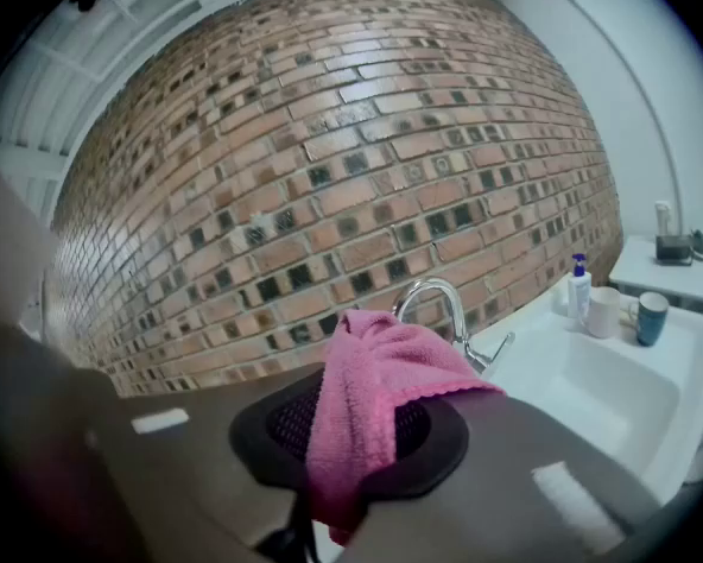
What's the camera depth reading for the faucet (metres)? Answer n/a if you can't see it. 0.308
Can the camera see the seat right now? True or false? false
What depth does the camera see the spot at pixel x=282, y=196 at (metres)? 0.334
